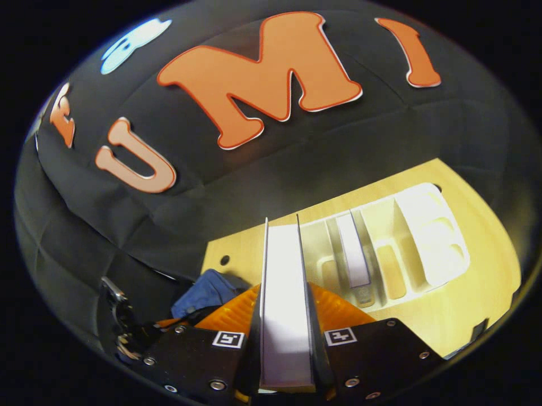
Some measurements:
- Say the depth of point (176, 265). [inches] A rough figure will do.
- 30in
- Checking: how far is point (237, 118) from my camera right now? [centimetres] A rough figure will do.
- 33cm
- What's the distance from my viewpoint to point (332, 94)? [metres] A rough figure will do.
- 0.29m
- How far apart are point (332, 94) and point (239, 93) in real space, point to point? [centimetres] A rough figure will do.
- 19cm
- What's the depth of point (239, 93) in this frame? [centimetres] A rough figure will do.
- 29cm
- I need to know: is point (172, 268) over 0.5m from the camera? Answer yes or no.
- Yes
